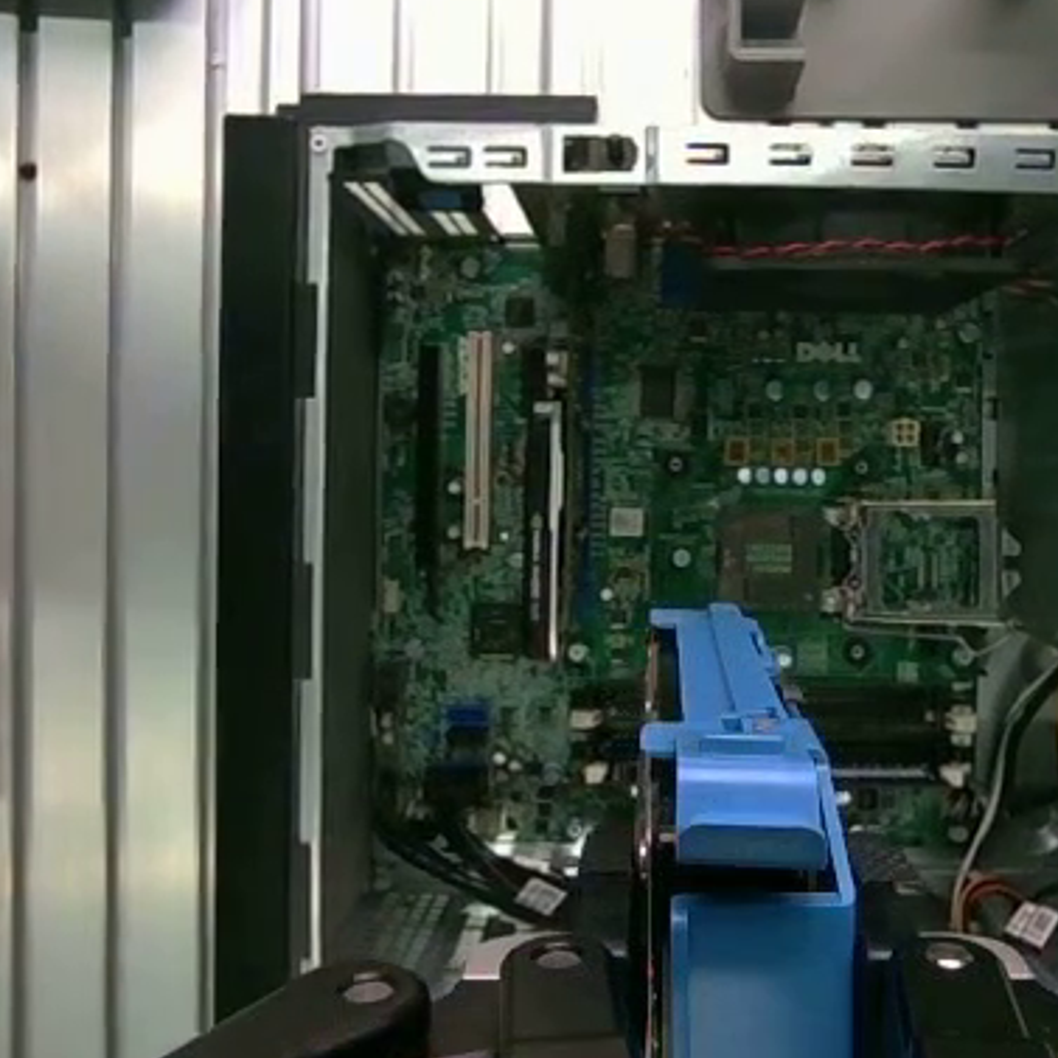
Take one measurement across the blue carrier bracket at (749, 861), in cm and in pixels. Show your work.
True span: about 2.1 cm
Endpoints: (678, 867), (846, 855)
Span in the image = sqrt((846 - 678)^2 + (867 - 855)^2) = 168 px
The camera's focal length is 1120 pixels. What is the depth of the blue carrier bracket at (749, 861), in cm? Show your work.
Depth = focal length * true span / span in the image = 1120 * 2.1 / 168 = 14.0 cm
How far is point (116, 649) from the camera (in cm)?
47.1
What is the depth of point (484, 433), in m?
0.438
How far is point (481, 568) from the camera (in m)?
0.450
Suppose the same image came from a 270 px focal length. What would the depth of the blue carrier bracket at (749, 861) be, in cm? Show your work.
Depth = focal length * true span / span in the image = 270 * 2.1 / 168 = 3.4 cm
